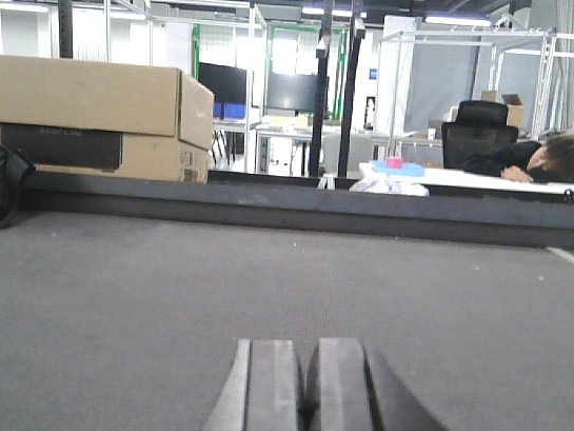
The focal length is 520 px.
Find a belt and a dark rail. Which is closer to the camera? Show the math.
Belt: at (126, 286), depth ≈ 66.4 cm
Dark rail: at (304, 211), depth ≈ 99.1 cm
Compare the depths: 66.4 < 99.1
Closer: belt
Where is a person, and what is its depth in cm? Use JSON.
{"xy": [541, 158], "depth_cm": 235.7}
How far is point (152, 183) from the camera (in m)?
0.990
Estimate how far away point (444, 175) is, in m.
2.333
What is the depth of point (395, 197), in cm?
97.9
